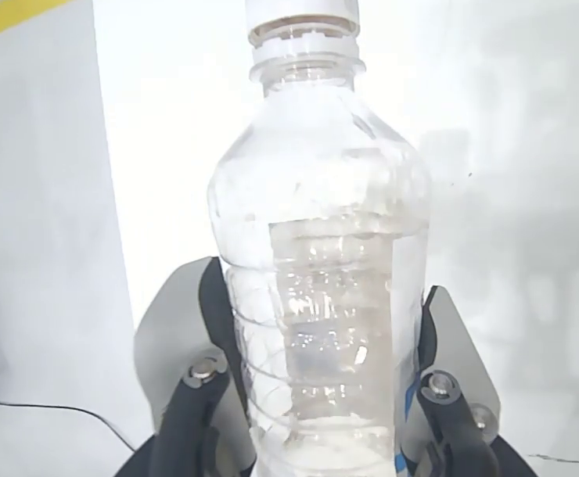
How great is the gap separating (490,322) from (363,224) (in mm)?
187

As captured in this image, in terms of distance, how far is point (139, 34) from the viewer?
1.065ft

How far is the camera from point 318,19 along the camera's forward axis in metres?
0.101

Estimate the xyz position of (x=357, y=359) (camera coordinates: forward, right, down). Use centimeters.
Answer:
(9.8, 1.8, 3.3)

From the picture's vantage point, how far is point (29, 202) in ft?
4.363

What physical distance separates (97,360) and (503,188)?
1.394m

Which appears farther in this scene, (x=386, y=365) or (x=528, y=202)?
(x=528, y=202)

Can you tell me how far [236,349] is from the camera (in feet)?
0.347

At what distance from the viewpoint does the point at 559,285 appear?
0.212m

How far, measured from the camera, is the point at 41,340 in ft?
4.537

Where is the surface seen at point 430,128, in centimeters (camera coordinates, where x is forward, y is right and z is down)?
(23.9, 8.9, -6.9)

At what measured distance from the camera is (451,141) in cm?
23.4

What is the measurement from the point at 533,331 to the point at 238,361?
207 mm

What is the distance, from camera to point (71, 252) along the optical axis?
1272 millimetres

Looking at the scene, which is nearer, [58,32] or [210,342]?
[210,342]

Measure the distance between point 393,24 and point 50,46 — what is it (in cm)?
132.3

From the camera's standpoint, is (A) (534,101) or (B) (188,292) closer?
(B) (188,292)

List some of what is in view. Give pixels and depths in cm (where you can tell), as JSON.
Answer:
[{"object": "clear plastic bottle", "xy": [318, 190]}, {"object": "white table", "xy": [544, 150], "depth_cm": 21.3}]
